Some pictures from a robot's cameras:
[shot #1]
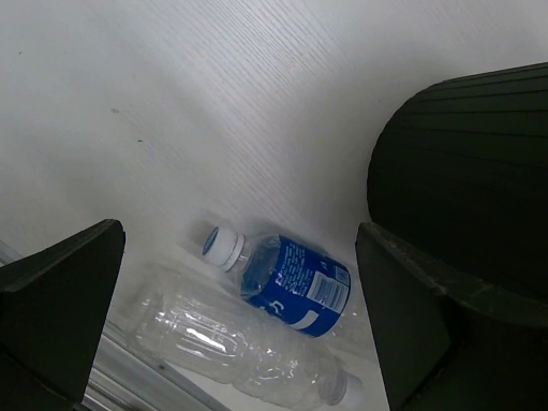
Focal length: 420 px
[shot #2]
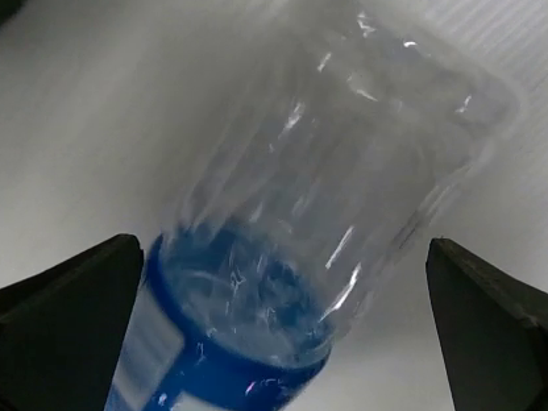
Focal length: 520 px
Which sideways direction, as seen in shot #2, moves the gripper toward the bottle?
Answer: Right.
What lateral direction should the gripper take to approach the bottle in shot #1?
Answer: Left.
